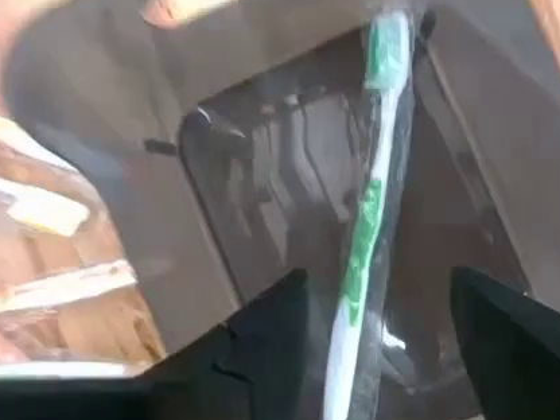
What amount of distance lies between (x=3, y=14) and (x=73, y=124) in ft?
0.212

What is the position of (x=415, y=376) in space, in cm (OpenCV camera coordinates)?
(5.9, 7.2, 18.1)

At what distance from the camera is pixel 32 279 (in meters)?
0.222

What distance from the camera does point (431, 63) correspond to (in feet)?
0.590

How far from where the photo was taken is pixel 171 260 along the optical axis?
0.678ft

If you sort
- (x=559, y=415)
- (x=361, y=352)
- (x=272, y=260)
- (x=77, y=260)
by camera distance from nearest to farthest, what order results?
(x=559, y=415) → (x=361, y=352) → (x=272, y=260) → (x=77, y=260)

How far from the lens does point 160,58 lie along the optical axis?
209 millimetres

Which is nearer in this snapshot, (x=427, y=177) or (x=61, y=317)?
(x=427, y=177)

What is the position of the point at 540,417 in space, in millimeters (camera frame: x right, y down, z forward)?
(40, 32, 62)

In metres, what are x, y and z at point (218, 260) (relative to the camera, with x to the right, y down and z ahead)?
(-0.027, 0.023, 0.202)

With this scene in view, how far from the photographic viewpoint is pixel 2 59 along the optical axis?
0.747ft

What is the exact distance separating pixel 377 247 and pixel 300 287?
0.087 meters

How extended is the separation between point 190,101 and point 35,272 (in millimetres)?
108

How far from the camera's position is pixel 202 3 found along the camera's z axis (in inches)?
8.05

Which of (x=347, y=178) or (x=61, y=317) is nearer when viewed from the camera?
(x=347, y=178)

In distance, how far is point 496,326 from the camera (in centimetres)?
7.5

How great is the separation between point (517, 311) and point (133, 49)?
7.89 inches

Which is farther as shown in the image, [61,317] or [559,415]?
[61,317]

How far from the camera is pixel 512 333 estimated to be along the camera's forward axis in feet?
0.227

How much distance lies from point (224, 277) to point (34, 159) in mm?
105

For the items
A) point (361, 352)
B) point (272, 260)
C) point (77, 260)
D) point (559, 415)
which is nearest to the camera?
point (559, 415)

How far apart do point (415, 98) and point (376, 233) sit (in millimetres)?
61

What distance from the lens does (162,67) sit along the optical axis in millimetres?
209
